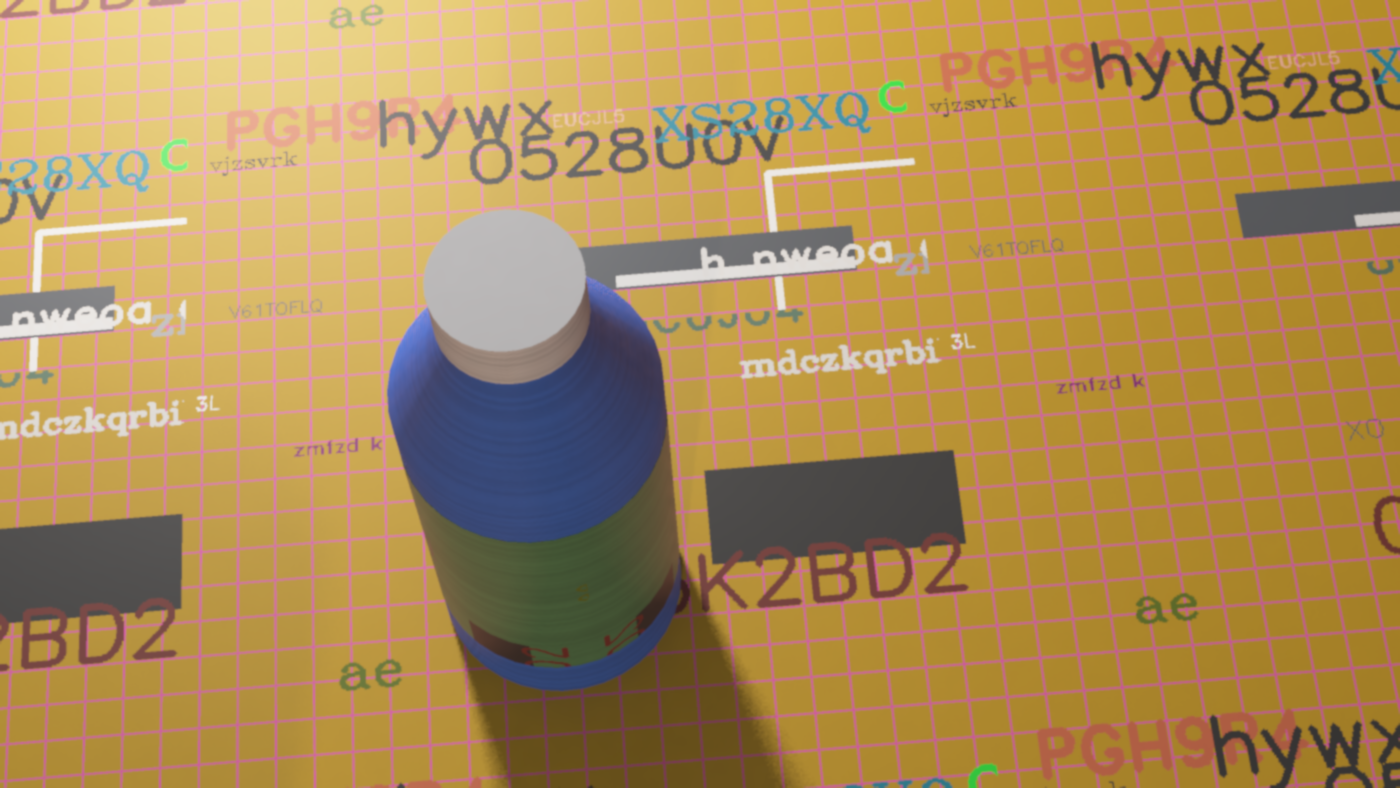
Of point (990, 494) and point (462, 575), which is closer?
point (462, 575)

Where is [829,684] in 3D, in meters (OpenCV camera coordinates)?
(0.030, 0.066, 0.589)

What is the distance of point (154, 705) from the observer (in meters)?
0.592

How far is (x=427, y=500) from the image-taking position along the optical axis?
0.518m

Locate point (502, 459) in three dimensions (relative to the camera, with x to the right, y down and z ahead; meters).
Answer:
(-0.038, 0.013, 0.495)

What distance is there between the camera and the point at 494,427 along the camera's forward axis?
49.0 centimetres

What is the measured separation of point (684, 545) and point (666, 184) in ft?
0.325

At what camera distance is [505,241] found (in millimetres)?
479

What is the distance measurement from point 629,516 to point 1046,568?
123 mm

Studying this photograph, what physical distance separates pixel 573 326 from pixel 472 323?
1.9 centimetres

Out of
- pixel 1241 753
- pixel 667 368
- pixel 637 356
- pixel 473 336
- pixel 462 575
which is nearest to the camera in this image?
pixel 473 336

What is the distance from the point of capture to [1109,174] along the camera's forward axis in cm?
64.8

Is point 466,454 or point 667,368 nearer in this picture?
point 466,454

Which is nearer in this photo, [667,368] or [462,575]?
[462,575]

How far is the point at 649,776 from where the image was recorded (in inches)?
22.86

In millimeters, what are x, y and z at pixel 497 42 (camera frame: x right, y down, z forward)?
(-53, -91, 672)

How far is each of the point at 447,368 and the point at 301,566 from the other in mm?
134

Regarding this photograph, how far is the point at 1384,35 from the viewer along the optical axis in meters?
0.665

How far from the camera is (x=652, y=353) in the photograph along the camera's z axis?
514 millimetres

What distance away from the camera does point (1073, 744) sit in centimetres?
58.1

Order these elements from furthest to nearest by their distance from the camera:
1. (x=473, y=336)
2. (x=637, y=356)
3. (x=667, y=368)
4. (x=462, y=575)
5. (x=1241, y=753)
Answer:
(x=667, y=368) → (x=1241, y=753) → (x=462, y=575) → (x=637, y=356) → (x=473, y=336)

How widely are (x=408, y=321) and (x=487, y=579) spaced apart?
0.382 feet

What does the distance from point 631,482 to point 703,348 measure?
0.121 meters
